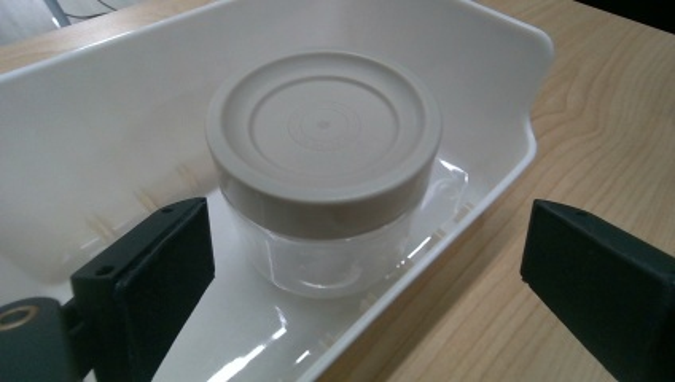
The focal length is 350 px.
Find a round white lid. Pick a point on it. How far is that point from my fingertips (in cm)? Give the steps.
Where the fingertips would meet: at (367, 214), depth ~ 11.4 cm
Round white lid: at (323, 128), depth ~ 11.8 cm
Ahead = object depth - fingertip depth = 11.8 - 11.4 = 0.4 cm
Right of the fingertips ~ -1.4 cm
Down from the fingertips ~ -2.9 cm
Total distance = sqrt(ahead**2 + right**2 + down**2) = sqrt(0.4**2 + (-1.4)**2 + (-2.9)**2) = 3.2 cm
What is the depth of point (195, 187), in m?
0.203
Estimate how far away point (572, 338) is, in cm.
16.0
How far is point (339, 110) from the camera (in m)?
0.123
